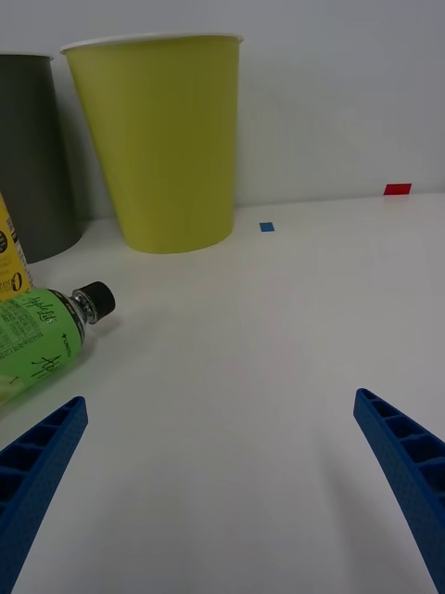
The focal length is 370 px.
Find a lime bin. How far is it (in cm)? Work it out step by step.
Pixel: (162, 139)
Endpoints: (151, 36), (151, 252)
Size in the image = 252 − 36 = 216 px
Actual size ≈ 23.0 cm
Distance = focal length × actual size ÷ size in the image = 370 × 23.0 ÷ 216 = 39.4 cm
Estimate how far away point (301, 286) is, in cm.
37.3
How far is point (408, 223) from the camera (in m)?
0.502
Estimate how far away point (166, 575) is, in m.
0.161
